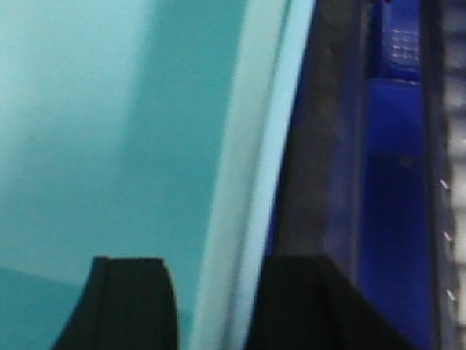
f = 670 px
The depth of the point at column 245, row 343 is 4.0 inches.
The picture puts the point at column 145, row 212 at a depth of 9.4 inches.
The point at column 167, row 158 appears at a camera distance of 9.5 inches.
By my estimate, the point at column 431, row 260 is 15.3 inches from the camera.
